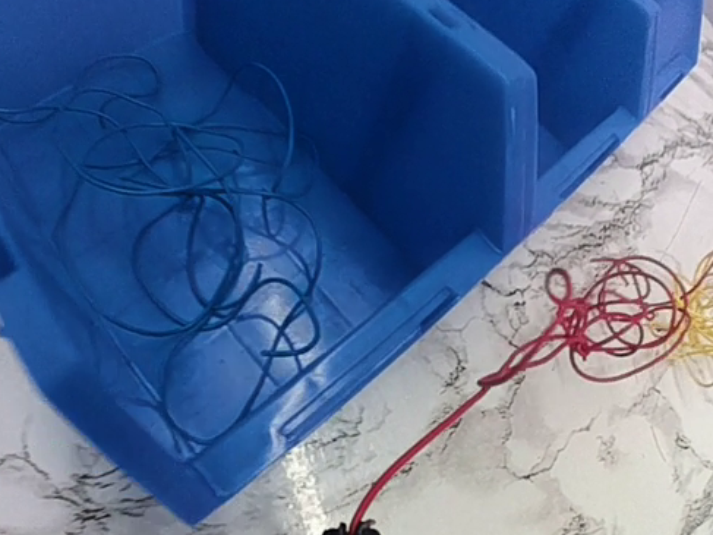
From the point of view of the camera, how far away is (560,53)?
261 millimetres

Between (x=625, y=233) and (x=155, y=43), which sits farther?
(x=625, y=233)

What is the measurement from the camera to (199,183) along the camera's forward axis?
8.76 inches

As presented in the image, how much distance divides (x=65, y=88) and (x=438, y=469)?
271 mm

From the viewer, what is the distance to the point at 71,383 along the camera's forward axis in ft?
0.26

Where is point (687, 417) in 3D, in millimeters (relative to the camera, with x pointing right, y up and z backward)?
(195, -85, -237)

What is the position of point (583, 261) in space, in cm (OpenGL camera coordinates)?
(13.0, 0.4, -26.4)

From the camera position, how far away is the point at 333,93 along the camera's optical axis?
199 mm

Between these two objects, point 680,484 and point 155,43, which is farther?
point 155,43

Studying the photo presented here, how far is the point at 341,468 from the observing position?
0.19m

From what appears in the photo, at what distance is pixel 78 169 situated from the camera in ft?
0.69

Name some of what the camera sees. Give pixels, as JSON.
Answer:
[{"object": "dark blue cable", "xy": [199, 217]}, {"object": "red cable", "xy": [438, 430]}]

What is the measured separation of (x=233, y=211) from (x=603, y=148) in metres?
0.19

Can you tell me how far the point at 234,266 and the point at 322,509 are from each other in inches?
4.25

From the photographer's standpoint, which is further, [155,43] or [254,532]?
[155,43]

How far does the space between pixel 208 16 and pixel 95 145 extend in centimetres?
9.1

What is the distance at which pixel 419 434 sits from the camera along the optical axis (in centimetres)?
20.2

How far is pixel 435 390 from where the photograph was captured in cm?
21.2
